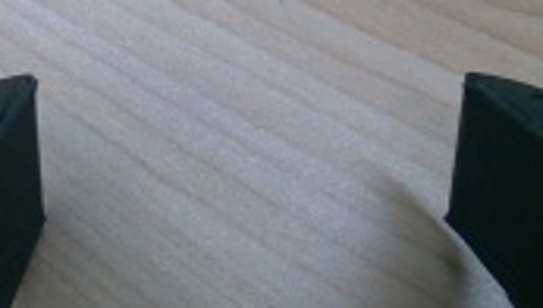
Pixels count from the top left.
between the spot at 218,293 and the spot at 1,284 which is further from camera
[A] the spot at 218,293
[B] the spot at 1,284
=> [A] the spot at 218,293
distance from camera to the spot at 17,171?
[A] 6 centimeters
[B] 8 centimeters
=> [B] 8 centimeters
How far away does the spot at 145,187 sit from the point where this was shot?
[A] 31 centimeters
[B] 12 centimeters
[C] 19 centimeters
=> [B] 12 centimeters
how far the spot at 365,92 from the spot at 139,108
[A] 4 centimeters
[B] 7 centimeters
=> [A] 4 centimeters
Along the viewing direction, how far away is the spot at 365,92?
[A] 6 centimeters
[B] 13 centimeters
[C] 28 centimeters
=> [B] 13 centimeters
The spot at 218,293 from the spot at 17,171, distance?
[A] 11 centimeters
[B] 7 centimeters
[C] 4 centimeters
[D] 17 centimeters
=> [C] 4 centimeters
